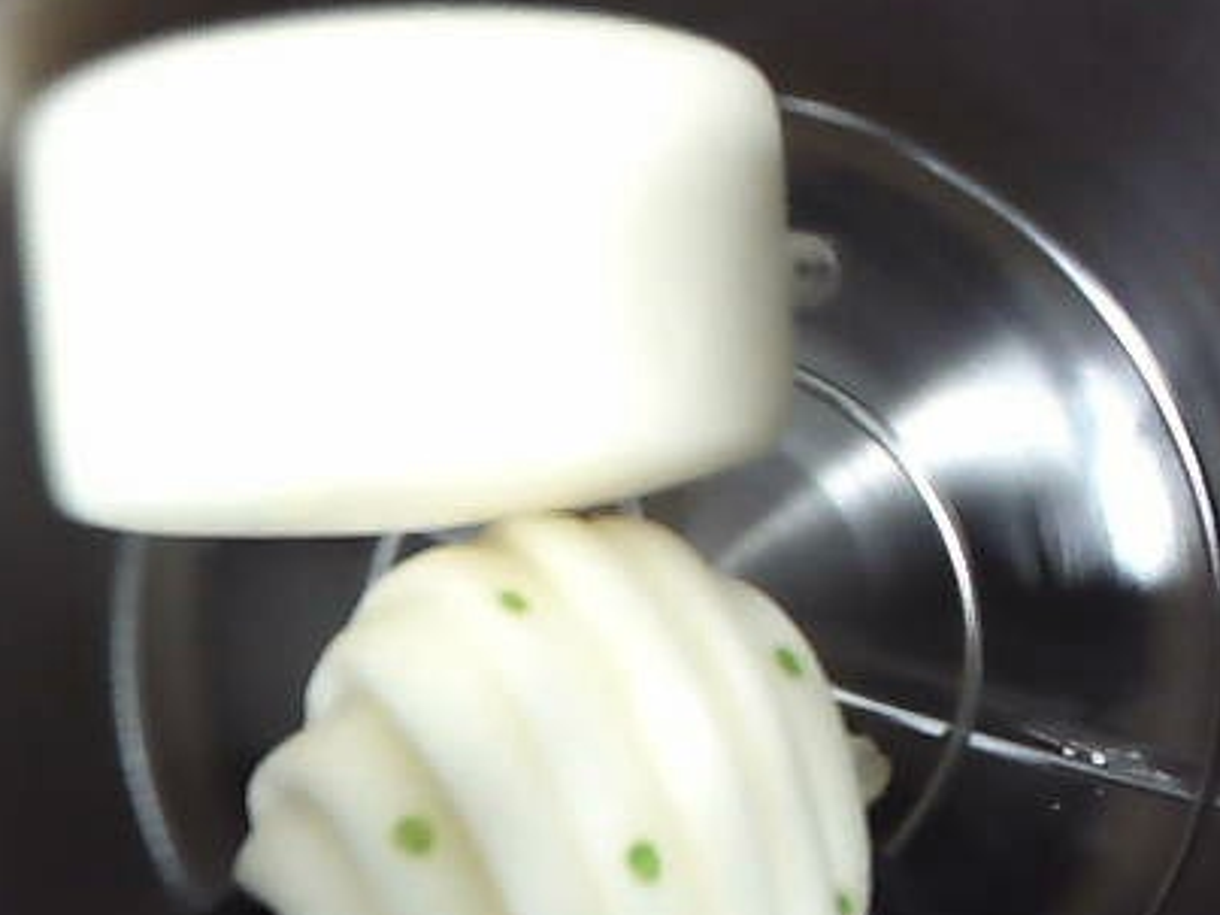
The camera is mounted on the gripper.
How long is it, the smooth bun at (404,256)? Report lengths in mm. Format: JSON
Answer: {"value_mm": 60}
Estimate the smooth bun at (404,256)'s real width, not how big it looks in the image. Report lengths in mm. Format: JSON
Answer: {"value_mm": 36}
How far from the camera would you say the ribbed bun at (579,907) is? Report lengths in mm. Format: JSON
Answer: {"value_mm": 93}
